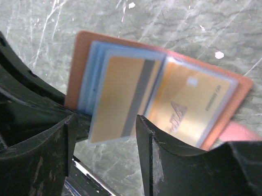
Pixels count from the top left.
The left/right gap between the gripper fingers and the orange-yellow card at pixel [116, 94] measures 0.3 in right.
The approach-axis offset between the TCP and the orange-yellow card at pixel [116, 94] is 0.9 in.
